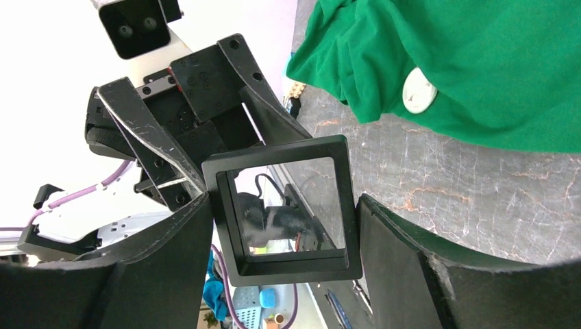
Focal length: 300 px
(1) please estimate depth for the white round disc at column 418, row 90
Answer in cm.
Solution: 26.4
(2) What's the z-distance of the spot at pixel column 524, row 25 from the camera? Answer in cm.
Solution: 17.9
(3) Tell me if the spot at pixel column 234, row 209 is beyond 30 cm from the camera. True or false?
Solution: False
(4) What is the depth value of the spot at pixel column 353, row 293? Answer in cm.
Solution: 37.6
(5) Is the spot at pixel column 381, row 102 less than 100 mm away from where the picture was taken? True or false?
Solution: False
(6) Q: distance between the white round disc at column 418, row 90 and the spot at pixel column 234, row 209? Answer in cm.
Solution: 20.5
